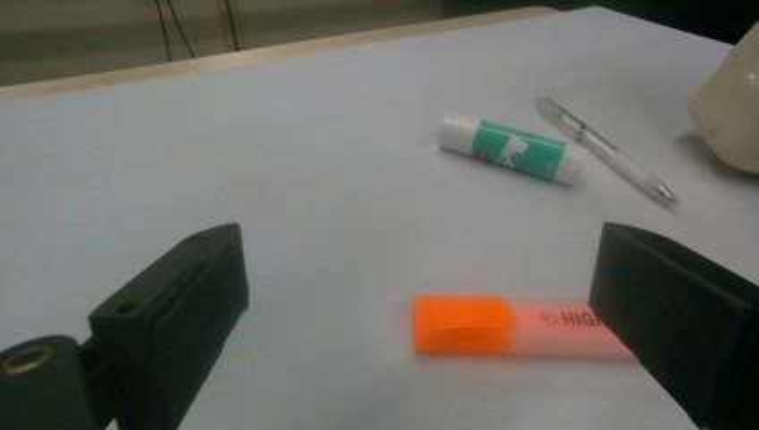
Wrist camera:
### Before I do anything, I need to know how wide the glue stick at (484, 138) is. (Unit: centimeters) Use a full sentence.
To grasp the glue stick at (484, 138), the gripper must open about 2.5 cm.

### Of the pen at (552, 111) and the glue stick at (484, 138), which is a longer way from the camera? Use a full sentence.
As for the pen at (552, 111) and the glue stick at (484, 138), the farther away is the pen.

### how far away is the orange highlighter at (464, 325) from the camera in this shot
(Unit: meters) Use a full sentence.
From where the picture was taken, the orange highlighter at (464, 325) is about 0.162 m away.

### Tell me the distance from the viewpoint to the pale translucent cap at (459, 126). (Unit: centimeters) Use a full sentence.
Relative to the camera, the pale translucent cap at (459, 126) sits at a depth of 27.0 cm.

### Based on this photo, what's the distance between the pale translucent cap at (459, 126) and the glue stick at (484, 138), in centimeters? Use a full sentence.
The 3D distance between the pale translucent cap at (459, 126) and the glue stick at (484, 138) comes to 2.0 cm.

